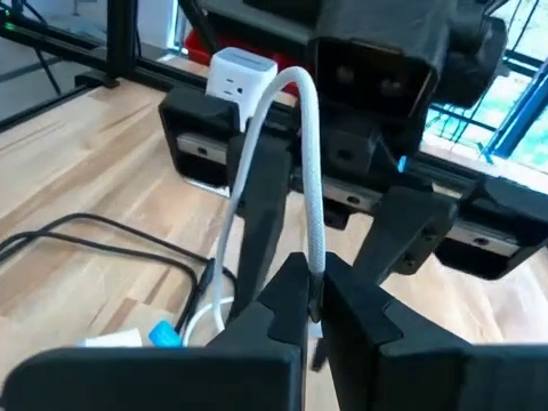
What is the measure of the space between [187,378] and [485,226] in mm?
165

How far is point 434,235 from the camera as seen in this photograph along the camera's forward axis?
0.156 metres

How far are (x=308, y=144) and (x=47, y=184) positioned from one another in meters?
0.359

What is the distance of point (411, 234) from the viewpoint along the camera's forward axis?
0.482 ft

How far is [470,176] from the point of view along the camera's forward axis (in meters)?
0.641

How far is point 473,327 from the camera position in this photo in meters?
0.368

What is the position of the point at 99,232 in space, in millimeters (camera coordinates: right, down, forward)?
(-158, 24, 339)

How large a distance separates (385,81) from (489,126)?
3466 mm

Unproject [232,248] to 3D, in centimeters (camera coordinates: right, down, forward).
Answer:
(-4.1, 4.2, 36.7)

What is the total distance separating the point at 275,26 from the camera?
877mm

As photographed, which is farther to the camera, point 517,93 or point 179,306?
point 517,93

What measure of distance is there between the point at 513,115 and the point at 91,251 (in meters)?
3.471

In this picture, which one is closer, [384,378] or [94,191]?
[384,378]

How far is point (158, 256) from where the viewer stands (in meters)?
0.331

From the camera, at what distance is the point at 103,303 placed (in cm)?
28.4

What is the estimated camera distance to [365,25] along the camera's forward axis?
13.0cm

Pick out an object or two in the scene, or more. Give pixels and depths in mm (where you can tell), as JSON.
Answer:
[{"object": "plug housing", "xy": [242, 78], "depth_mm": 363}, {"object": "white USB cable", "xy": [307, 136]}]

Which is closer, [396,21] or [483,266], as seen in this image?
[396,21]
